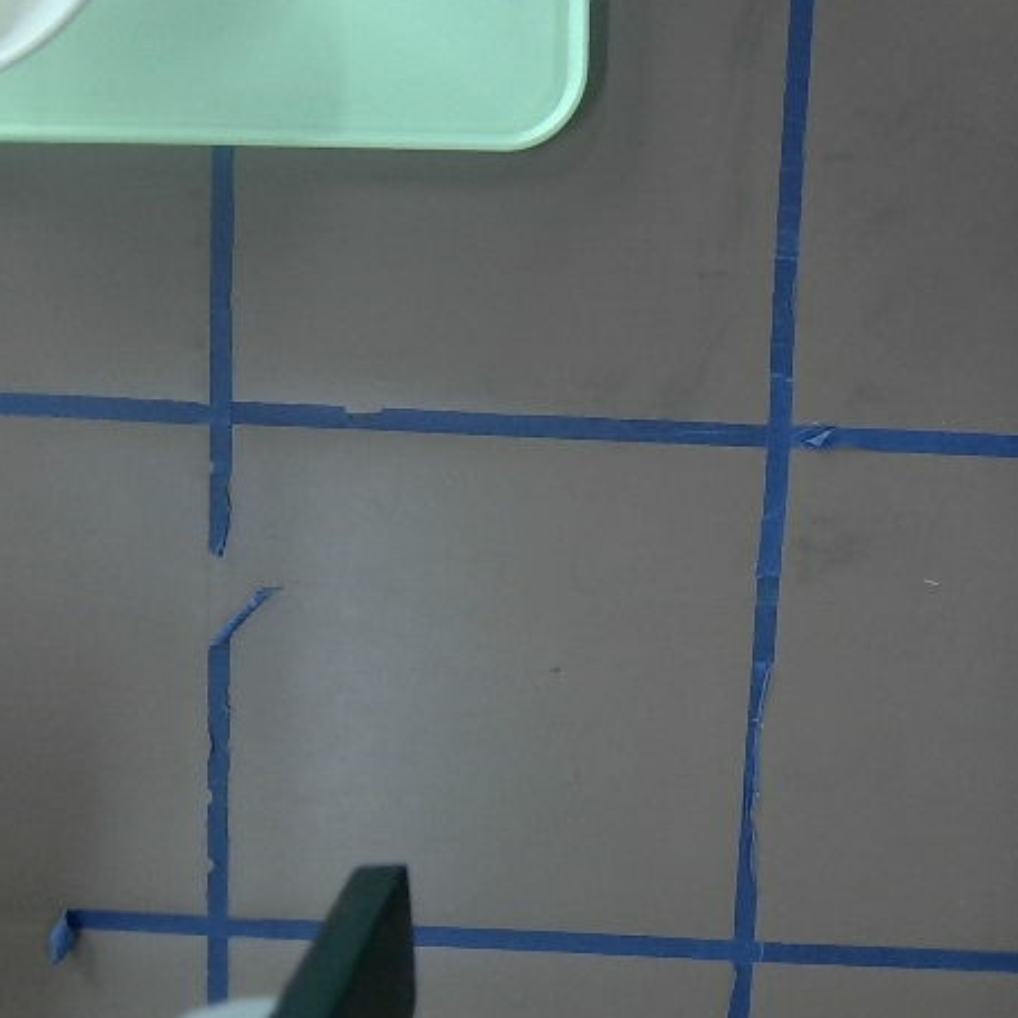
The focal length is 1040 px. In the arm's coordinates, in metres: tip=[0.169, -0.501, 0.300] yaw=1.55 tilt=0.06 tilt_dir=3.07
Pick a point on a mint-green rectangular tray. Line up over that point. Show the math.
Mint-green rectangular tray: pixel (208, 59)
Where the gripper would land: (674, 609)
Offset right in the picture: about -0.192 m
Offset up in the picture: about 0.238 m
Picture right, in the arm's axes = (cos(yaw), sin(yaw)) = (cos(1.55), sin(1.55)) = (0.021, 1.000)
Picture up, in the arm's axes = (-sin(yaw), cos(yaw)) = (-1.000, 0.021)
Move = offset right * picture right + offset up * picture up = -0.192 * (0.021, 1.000) + 0.238 * (-1.000, 0.021) = (-0.242, -0.187) m
New position = tip + move = (0.169, -0.501) + (-0.242, -0.187) = (-0.073, -0.688) m
Length of the move = sqrt((-0.242)^2 + (-0.187)^2) = 0.306 m
Already lined up (within 0.02 m)? 0.306 >= 0.02, so no
